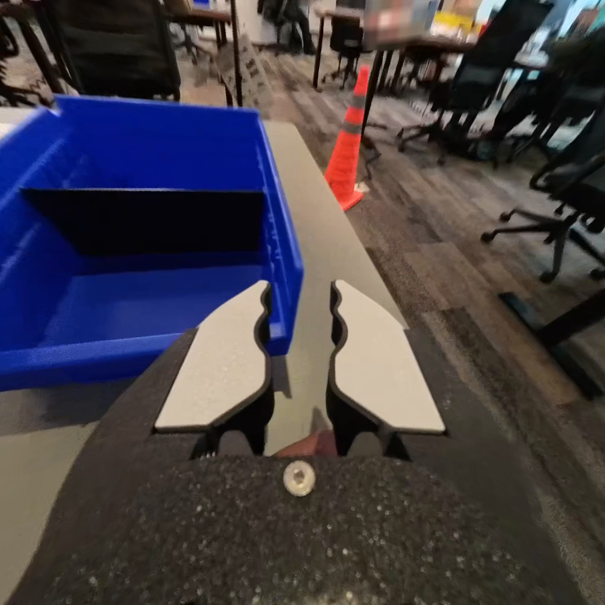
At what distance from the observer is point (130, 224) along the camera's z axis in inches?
9.52

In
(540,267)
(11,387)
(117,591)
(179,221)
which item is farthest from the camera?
(540,267)

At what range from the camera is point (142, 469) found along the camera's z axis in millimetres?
54

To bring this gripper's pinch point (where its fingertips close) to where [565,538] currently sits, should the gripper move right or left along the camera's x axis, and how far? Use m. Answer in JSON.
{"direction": "right", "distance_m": 0.785}

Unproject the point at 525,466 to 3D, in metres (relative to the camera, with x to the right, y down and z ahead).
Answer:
(0.760, 0.561, 0.866)

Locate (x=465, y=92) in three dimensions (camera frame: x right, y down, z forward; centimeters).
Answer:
(132.3, -170.7, 206.0)

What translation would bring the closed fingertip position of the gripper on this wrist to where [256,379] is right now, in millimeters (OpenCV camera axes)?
(-13, 32, -70)

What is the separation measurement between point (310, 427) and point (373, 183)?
7.180ft

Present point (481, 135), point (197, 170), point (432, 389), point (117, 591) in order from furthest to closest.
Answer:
point (481, 135) > point (197, 170) > point (432, 389) > point (117, 591)

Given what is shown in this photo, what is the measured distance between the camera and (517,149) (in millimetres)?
2582

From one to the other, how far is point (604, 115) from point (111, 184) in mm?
1937

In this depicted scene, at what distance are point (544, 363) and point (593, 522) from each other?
22.09 inches

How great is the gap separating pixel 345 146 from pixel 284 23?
15.973 feet

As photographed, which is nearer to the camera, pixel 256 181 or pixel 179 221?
pixel 179 221

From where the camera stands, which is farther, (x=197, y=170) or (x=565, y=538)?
(x=565, y=538)

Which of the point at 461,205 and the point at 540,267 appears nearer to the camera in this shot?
the point at 540,267

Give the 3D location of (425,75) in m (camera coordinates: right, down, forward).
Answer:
(1.914, -3.541, 3.959)

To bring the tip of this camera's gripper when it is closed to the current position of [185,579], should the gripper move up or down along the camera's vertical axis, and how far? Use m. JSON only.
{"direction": "down", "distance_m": 0.051}

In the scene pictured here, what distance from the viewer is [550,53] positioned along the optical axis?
6.937 ft

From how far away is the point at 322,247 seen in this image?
12.65 inches

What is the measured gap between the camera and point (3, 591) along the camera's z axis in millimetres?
127

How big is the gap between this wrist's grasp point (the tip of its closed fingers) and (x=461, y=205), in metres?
2.30

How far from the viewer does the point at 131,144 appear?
299 mm

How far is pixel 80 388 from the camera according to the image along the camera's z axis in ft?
0.62

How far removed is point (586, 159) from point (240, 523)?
210.9 cm

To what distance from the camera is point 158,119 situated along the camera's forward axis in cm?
28.6

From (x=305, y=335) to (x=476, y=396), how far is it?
0.573 feet
